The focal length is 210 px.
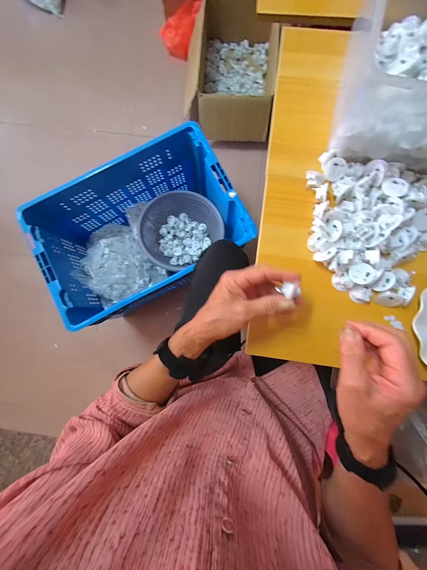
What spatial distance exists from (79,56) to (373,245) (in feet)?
5.878

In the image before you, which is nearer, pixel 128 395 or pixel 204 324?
pixel 204 324

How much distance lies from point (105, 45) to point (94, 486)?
1.939m

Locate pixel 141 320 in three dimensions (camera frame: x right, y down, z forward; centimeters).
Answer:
(-31.2, 15.3, 92.7)

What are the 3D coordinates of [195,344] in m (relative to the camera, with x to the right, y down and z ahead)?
(-0.024, 0.078, 0.281)

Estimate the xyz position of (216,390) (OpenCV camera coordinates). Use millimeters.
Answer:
(5, 177, 361)

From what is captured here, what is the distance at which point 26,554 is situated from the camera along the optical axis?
14.0 cm

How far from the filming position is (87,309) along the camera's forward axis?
2.124ft

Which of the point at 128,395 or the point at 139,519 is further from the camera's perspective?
the point at 128,395

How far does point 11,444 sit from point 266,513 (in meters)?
1.146

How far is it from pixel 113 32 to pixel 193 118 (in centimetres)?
95.2

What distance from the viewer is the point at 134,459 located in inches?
8.89

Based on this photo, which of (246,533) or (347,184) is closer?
(246,533)

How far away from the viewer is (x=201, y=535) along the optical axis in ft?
0.583

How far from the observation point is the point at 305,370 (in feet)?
1.482

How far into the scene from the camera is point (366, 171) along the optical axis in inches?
13.45

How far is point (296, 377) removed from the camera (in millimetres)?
451

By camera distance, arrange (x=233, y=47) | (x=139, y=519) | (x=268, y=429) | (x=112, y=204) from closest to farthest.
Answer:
(x=139, y=519) < (x=268, y=429) < (x=112, y=204) < (x=233, y=47)

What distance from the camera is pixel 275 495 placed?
0.259 meters

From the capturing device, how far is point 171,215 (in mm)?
840

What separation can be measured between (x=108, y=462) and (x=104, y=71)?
74.34 inches

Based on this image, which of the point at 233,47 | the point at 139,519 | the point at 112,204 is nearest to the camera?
the point at 139,519

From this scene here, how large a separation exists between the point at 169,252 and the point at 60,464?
0.653 meters
